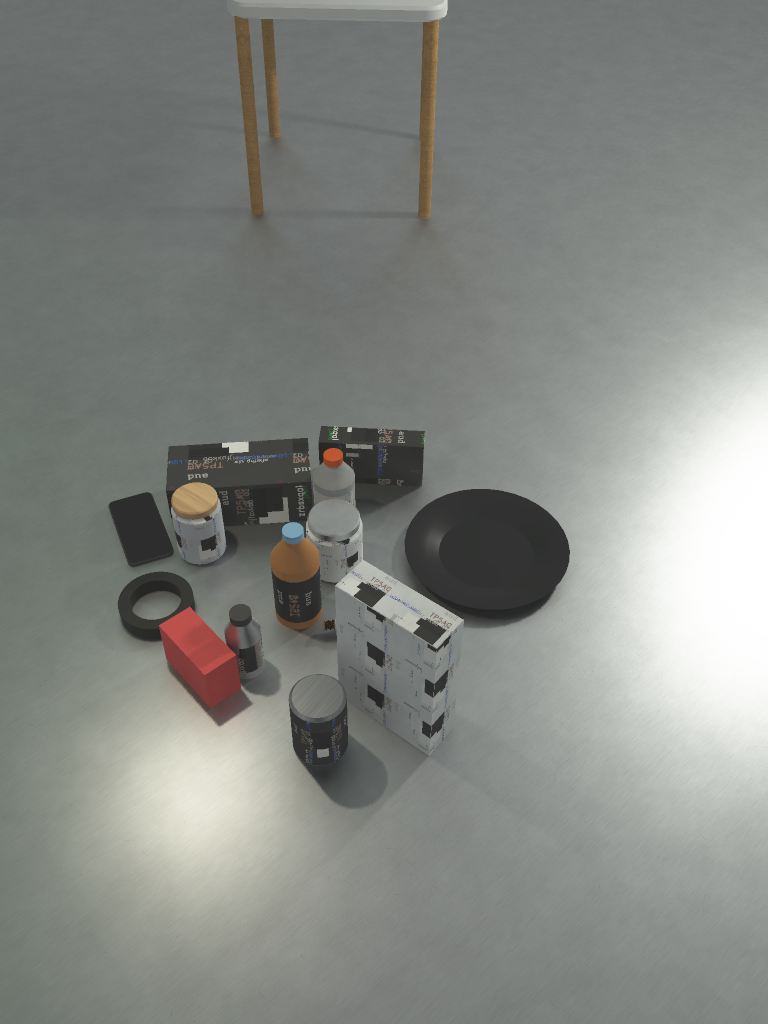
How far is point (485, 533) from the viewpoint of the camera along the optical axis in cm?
168.8

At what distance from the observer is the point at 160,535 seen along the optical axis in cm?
167.3

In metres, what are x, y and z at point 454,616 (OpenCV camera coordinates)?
(0.085, 0.126, 1.272)

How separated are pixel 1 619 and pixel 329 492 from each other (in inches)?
20.55

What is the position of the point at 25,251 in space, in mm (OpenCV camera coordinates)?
(-774, -563, 2275)

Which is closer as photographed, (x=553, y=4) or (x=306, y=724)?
(x=306, y=724)

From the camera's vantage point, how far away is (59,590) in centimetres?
160.2

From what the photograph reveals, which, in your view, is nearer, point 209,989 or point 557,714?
point 209,989

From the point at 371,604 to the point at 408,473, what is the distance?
50.1cm

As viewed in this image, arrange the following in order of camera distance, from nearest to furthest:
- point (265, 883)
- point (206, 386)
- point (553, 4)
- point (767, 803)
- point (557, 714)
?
1. point (265, 883)
2. point (767, 803)
3. point (557, 714)
4. point (206, 386)
5. point (553, 4)

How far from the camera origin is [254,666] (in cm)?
147.5

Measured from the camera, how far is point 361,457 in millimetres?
1731

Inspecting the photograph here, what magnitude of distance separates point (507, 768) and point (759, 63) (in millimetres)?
2467

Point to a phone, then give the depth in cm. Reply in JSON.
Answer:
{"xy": [140, 529], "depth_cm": 168.2}

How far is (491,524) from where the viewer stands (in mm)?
1703

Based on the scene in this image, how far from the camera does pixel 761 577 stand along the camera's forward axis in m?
1.633

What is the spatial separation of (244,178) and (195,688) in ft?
4.845

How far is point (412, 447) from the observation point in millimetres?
1708
